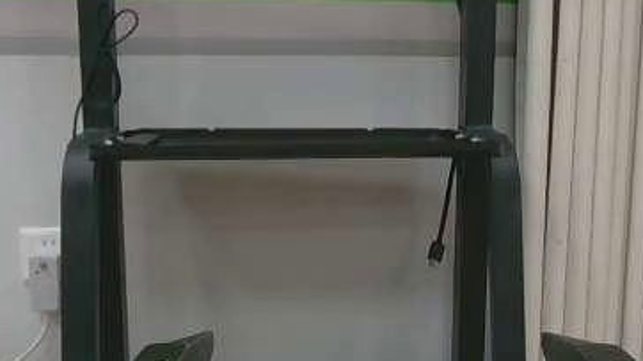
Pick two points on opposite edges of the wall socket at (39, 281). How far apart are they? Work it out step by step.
Physical span ≈ 12.4 cm
Endpoints: (39, 228), (39, 312)
Span in the image = 312 - 228 = 84 px
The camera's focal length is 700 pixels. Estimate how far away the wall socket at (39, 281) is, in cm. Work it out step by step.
Distance from the camera = focal length * physical span / span in the image = 700 * 12.4 / 84 = 103.3 cm
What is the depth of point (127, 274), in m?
1.063
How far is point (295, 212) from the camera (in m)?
1.087
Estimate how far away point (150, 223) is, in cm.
105.6
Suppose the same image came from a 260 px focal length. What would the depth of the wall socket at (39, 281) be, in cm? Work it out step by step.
Distance from the camera = focal length * physical span / span in the image = 260 * 12.4 / 84 = 38.4 cm
